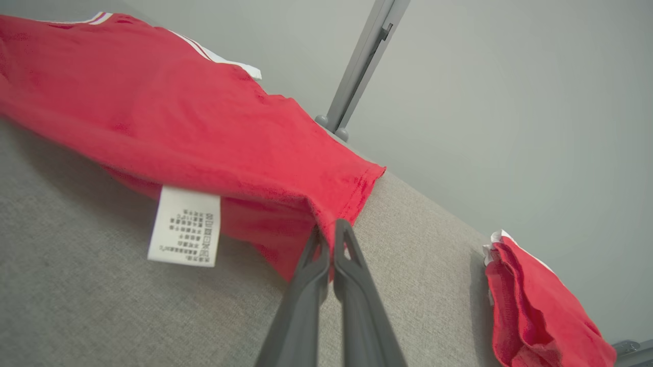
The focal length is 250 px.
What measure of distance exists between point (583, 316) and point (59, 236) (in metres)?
0.41

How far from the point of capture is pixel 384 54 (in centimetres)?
57.9

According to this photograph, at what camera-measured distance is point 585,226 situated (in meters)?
0.53

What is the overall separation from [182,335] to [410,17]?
0.66m

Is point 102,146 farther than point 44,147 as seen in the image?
No

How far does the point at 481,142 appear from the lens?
56.0 centimetres

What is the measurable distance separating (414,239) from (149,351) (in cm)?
23.3

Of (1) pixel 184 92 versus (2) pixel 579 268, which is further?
(2) pixel 579 268

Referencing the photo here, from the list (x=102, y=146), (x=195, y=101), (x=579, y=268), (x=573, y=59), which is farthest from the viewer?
(x=579, y=268)

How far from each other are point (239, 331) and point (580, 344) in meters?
0.26

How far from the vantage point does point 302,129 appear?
30.4 centimetres

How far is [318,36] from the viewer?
61.9 centimetres

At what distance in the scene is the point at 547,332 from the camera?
163 millimetres

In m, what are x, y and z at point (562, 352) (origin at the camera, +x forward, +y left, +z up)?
(0.159, -0.160, -0.099)

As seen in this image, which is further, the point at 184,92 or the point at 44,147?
the point at 184,92

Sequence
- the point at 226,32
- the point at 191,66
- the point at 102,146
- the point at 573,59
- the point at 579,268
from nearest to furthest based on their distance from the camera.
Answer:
1. the point at 102,146
2. the point at 191,66
3. the point at 573,59
4. the point at 579,268
5. the point at 226,32

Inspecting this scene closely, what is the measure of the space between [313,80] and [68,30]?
1.644ft

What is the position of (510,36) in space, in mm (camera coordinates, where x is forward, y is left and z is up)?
(462, -356, 318)

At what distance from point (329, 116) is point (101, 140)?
0.61 meters

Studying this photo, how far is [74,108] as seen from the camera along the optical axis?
0.19 meters

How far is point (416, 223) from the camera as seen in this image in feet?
0.95

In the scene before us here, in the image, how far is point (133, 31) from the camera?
31.6 cm

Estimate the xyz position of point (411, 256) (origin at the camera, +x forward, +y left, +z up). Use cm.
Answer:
(24.2, -8.4, -5.0)
